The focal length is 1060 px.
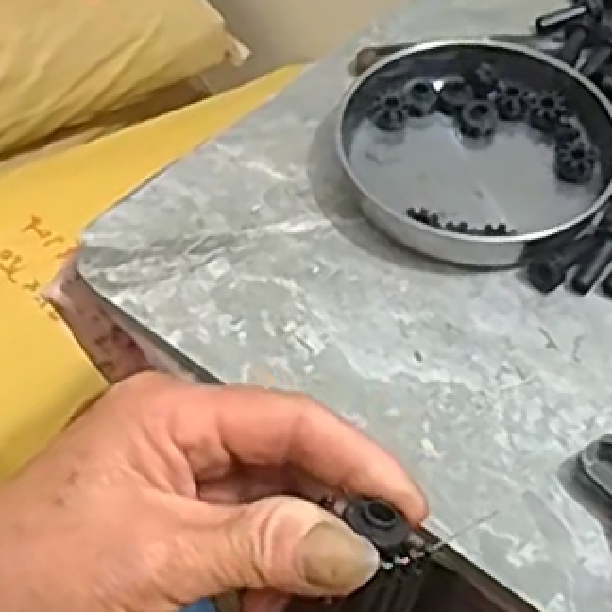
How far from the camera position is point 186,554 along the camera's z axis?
0.885ft

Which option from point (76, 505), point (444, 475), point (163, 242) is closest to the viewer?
point (76, 505)

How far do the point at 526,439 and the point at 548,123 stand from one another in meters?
0.197

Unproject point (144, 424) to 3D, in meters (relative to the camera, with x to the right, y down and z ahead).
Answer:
(-0.042, 0.032, 0.285)

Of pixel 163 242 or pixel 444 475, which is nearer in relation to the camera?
pixel 444 475

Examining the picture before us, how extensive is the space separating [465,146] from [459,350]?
0.140m

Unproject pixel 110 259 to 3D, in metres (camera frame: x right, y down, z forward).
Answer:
(-0.091, -0.021, 0.520)

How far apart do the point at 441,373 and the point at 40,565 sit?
243 millimetres

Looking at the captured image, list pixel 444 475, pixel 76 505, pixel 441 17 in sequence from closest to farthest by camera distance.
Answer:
pixel 76 505 < pixel 444 475 < pixel 441 17

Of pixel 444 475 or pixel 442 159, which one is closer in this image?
pixel 444 475

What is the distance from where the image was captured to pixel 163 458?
28.4 cm

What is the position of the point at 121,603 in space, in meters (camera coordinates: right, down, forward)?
(-0.046, 0.075, 0.268)

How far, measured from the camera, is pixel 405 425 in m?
0.457

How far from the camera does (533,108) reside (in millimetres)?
569

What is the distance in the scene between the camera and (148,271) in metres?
0.516

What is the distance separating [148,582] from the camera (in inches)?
10.55

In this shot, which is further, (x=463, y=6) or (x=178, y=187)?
(x=463, y=6)

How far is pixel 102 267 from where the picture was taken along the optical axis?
1.699 feet

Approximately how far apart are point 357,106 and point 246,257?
11.3 cm

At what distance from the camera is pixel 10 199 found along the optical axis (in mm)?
1144

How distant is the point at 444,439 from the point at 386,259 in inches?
4.17

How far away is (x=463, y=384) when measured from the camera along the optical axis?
469mm

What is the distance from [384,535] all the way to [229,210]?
28.3 centimetres
